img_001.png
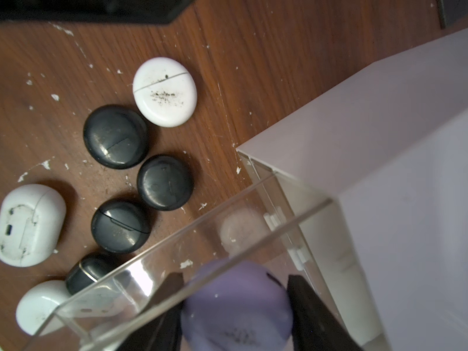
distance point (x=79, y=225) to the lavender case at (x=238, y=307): 0.180 m.
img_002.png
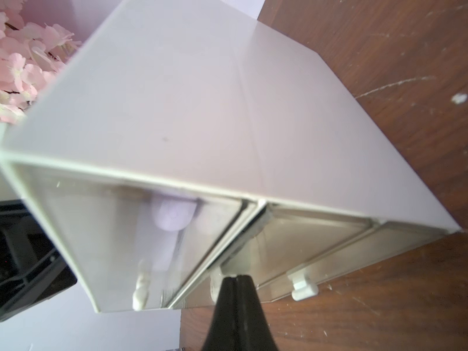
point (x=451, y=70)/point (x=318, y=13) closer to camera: Point (x=451, y=70).
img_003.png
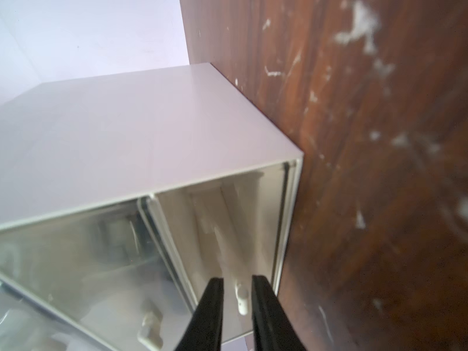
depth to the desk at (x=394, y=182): 0.041 m.
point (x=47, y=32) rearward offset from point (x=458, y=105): 0.317 m.
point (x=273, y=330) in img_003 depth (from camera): 0.062 m.
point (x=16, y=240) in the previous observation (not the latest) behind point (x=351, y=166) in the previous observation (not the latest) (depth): 0.043 m.
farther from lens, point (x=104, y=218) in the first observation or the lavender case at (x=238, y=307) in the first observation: Point (x=104, y=218) in the first observation.
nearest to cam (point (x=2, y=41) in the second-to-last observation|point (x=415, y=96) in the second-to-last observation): Point (x=415, y=96) in the second-to-last observation.
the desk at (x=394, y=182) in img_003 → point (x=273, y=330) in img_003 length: 0.053 m.
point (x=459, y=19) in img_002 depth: 0.098 m.
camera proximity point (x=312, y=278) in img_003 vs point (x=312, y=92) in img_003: Point (x=312, y=92) in img_003.
